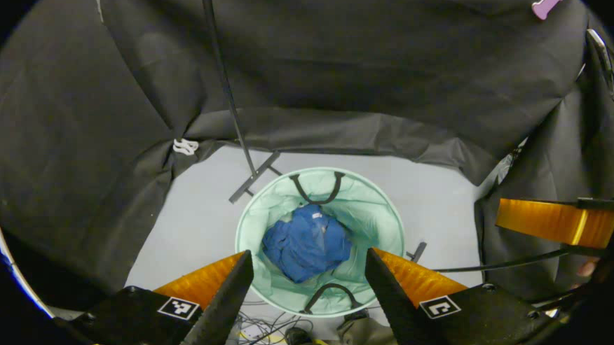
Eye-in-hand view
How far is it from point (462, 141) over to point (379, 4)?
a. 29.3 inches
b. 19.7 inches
b.
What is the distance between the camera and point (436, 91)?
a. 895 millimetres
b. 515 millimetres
b.
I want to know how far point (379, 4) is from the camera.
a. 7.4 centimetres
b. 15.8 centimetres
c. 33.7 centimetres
c.
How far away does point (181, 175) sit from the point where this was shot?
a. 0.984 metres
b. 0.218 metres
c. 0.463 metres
a.
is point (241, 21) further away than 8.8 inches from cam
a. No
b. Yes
b.
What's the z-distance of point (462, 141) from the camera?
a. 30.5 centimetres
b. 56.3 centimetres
b.
